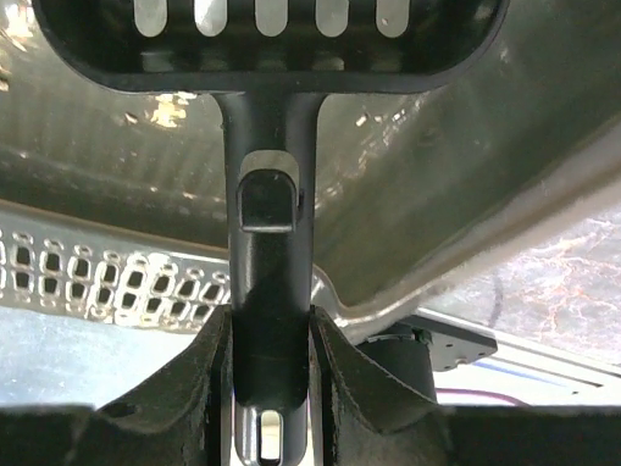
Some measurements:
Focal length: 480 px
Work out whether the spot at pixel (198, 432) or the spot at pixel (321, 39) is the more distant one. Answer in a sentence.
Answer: The spot at pixel (321, 39) sits farther back.
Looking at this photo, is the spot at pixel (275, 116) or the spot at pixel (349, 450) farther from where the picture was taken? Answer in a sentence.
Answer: The spot at pixel (275, 116) is the farther one.
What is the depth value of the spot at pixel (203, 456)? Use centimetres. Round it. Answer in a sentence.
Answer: The spot at pixel (203, 456) sits about 8 centimetres away.
